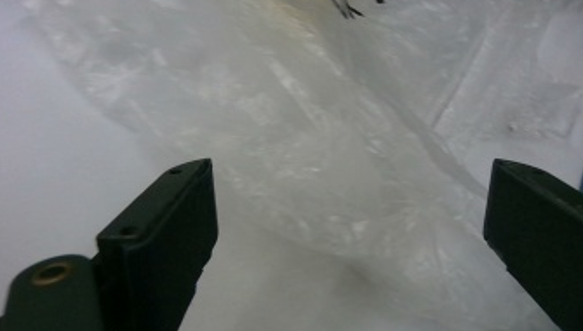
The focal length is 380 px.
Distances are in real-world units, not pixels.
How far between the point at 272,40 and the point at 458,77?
0.438 feet

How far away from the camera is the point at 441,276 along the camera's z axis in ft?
0.583

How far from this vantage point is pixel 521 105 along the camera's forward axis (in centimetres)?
23.4

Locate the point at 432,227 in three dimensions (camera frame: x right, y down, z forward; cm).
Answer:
(7.3, 3.2, 19.2)

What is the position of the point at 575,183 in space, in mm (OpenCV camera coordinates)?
(161, 11, 201)

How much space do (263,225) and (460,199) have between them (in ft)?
0.350

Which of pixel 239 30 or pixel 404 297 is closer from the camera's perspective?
pixel 404 297

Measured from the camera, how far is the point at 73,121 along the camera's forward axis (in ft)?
0.791

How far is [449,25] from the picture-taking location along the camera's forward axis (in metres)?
0.281

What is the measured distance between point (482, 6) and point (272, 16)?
172mm

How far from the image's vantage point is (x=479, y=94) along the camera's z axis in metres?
0.240

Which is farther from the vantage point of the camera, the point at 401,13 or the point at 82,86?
the point at 401,13

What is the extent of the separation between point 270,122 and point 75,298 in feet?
0.593

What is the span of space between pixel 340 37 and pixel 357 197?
0.425 feet

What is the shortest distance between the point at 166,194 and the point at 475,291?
0.154 metres

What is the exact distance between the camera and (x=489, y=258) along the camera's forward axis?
7.11 inches

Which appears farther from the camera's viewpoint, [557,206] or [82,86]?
[82,86]

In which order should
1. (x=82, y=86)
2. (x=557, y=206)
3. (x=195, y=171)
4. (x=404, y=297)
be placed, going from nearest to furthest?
(x=557, y=206)
(x=195, y=171)
(x=404, y=297)
(x=82, y=86)

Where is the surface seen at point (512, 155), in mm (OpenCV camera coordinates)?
(131, -6, 213)

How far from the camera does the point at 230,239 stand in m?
0.195

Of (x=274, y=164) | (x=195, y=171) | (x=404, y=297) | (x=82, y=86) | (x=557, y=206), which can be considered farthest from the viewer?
(x=82, y=86)

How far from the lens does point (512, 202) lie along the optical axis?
0.279 ft

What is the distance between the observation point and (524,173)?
84 mm
